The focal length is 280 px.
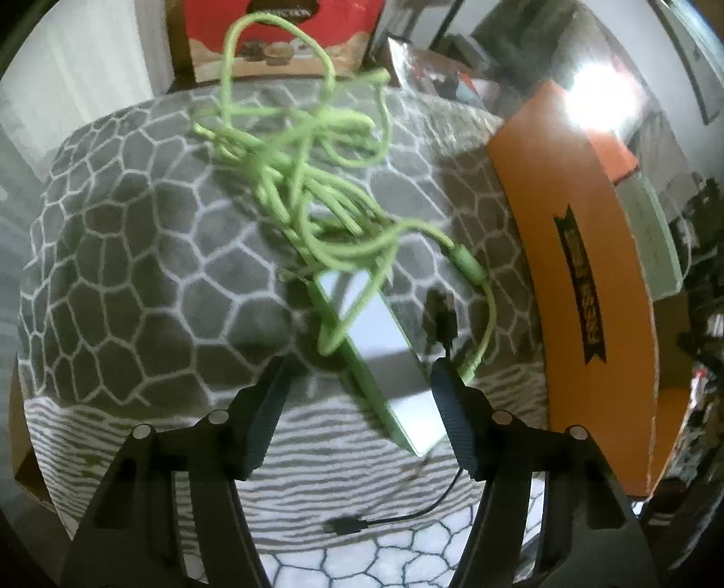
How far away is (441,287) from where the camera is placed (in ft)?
0.529

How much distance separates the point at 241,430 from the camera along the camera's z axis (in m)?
0.067

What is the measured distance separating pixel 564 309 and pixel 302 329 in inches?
6.51

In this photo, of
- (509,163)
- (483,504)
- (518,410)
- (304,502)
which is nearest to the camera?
(483,504)

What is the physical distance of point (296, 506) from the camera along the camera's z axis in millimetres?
110

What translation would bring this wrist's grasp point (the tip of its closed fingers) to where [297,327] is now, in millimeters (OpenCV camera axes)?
(-31, -17, 5)

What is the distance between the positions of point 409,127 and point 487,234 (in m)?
0.103

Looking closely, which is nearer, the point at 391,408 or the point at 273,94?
the point at 391,408

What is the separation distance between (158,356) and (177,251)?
0.186 feet

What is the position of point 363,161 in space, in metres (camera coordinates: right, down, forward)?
(0.003, -0.085, 0.169)

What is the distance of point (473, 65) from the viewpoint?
58.3 centimetres

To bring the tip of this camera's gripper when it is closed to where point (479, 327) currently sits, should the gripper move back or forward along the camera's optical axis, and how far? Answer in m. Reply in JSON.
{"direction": "forward", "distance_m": 0.031}

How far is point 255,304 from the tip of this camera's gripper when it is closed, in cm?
5.9

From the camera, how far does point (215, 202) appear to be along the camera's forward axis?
139 mm

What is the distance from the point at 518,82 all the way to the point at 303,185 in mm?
796

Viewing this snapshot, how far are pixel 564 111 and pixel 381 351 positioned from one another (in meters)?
0.195

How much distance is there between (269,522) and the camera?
0.341 ft

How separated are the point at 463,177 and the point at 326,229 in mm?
120

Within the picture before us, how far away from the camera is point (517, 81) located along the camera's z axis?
1.674 feet

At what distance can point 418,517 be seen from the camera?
121 mm

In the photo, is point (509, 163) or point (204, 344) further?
point (509, 163)

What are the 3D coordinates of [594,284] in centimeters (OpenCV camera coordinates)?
(14.0, -0.4, 12.4)

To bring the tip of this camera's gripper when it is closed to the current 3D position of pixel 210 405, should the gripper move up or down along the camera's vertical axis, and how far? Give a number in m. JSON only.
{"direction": "down", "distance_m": 0.021}

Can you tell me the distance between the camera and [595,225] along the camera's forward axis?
118 mm

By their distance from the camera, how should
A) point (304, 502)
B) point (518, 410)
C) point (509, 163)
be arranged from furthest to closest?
point (509, 163)
point (518, 410)
point (304, 502)

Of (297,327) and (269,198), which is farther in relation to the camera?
(297,327)

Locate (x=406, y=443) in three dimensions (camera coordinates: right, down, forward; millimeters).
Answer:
(22, 71, 116)
